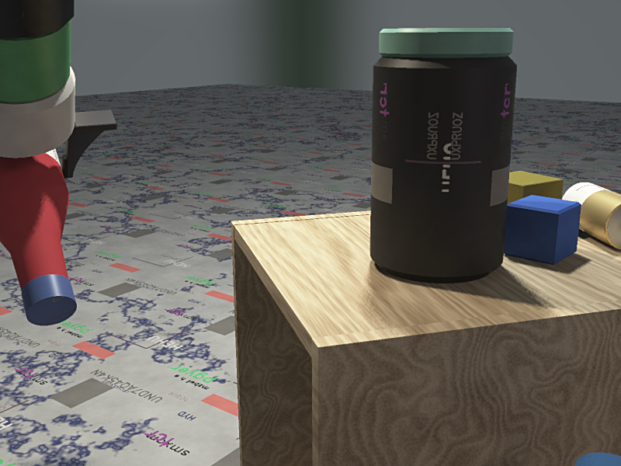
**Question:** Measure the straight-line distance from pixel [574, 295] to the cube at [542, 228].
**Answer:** 6.1 centimeters

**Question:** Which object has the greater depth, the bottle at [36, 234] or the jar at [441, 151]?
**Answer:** the bottle

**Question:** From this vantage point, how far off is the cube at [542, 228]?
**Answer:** 42.8 centimeters

